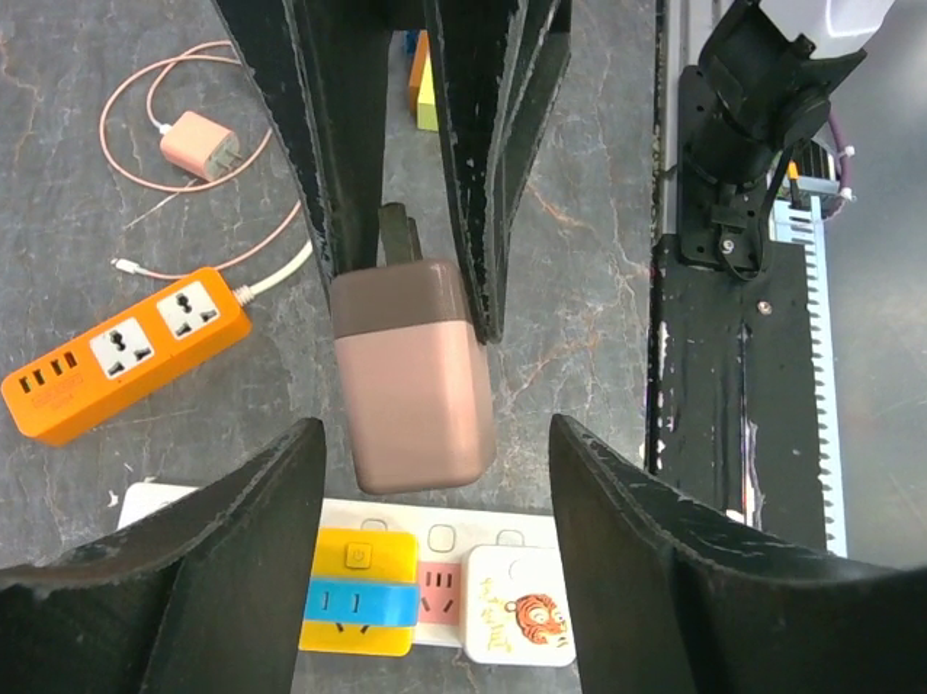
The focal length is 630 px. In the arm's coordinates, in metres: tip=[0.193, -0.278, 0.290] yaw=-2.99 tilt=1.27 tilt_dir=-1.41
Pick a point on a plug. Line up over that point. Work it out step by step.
Plug: at (199, 145)
Where the gripper would land: (434, 428)
Offset right in the image ≈ -0.190 m
Offset up in the image ≈ 0.295 m
Image right, in the arm's axes = (cos(yaw), sin(yaw)) = (cos(-2.99), sin(-2.99)) = (-0.989, -0.151)
Image up, in the arm's axes = (-sin(yaw), cos(yaw)) = (0.151, -0.989)
Move = offset right × image right + offset up × image up = -0.190 × (-0.989, -0.151) + 0.295 × (0.151, -0.989) = (0.232, -0.263) m
Target = tip + move = (0.193, -0.278) + (0.232, -0.263) = (0.425, -0.541) m
Distance to move = √(0.232² + (-0.263)²) = 0.351 m
Lined up before moving (within 0.02 m)? 0.351 ≥ 0.02, so no
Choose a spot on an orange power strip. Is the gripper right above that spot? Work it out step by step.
Orange power strip: at (76, 388)
Where the gripper would land: (434, 428)
Offset right in the image ≈ -0.241 m
Offset up in the image ≈ 0.096 m
Image right, in the arm's axes = (cos(yaw), sin(yaw)) = (cos(-2.99), sin(-2.99)) = (-0.989, -0.151)
Image up, in the arm's axes = (-sin(yaw), cos(yaw)) = (0.151, -0.989)
Move = offset right × image right + offset up × image up = -0.241 × (-0.989, -0.151) + 0.096 × (0.151, -0.989) = (0.253, -0.059) m
Target = tip + move = (0.193, -0.278) + (0.253, -0.059) = (0.446, -0.337) m
Distance to move = √(0.253² + (-0.059)²) = 0.260 m
Lined up (within 0.02 m)? 0.260 ≥ 0.02, so no
